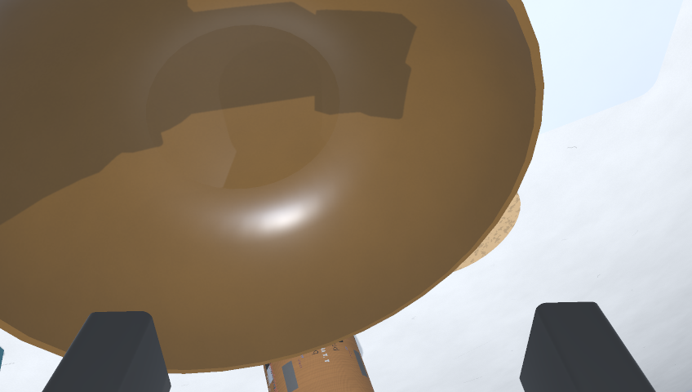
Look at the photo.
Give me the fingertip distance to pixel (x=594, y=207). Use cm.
29.7 centimetres

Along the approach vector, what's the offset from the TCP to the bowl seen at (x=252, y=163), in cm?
12.2 centimetres

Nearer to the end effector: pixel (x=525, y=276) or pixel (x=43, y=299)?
Pixel (x=43, y=299)

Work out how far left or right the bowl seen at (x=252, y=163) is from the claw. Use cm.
3.9 centimetres to the left

